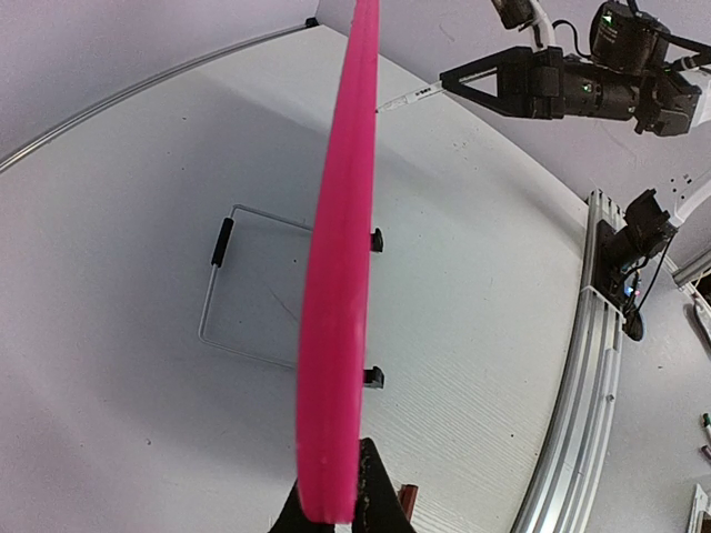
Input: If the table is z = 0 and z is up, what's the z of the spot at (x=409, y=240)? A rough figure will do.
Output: Approximately 0.00 m.
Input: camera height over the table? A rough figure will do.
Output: Approximately 0.33 m.
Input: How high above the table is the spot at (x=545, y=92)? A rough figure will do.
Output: Approximately 0.24 m.
